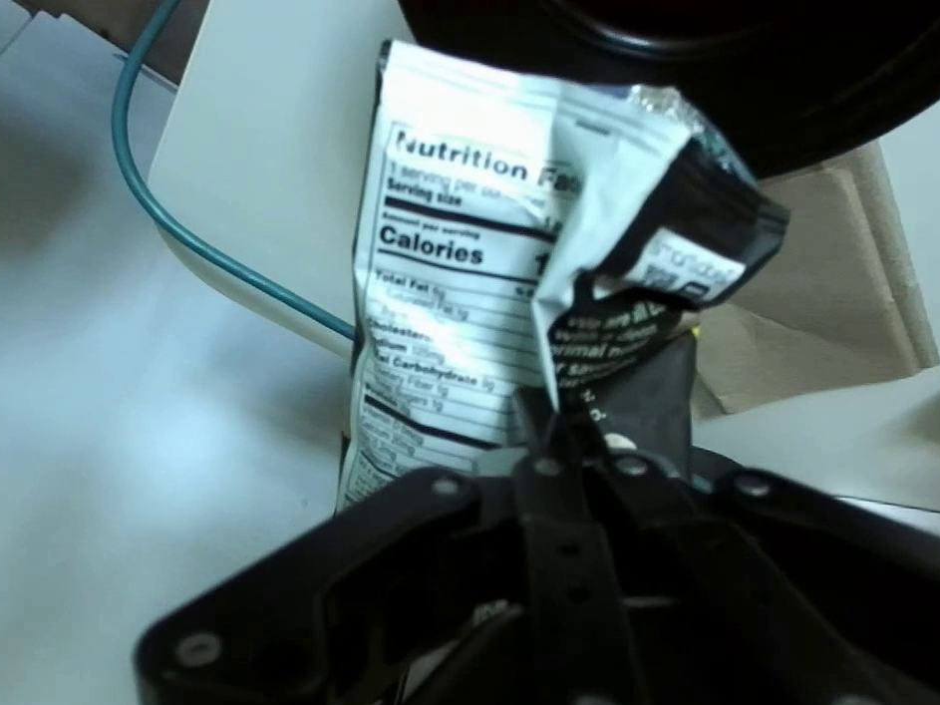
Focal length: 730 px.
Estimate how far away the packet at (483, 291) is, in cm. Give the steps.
Physical size ≈ 7.4 cm
Edges: (354, 273), (693, 321)
Apparent size = √((693 - 354)² + (321 - 273)²) = 342 px
Depth = focal length · physical size / apparent size = 730 · 7.4 / 342 = 15.8 cm
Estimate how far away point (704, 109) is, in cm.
26.3
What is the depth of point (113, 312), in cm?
101.4
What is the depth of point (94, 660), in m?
0.868
